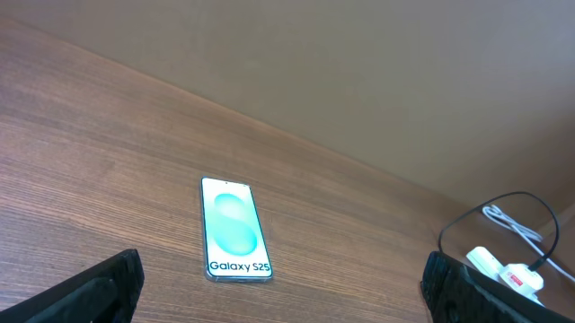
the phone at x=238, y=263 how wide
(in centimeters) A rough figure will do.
7 centimeters wide.
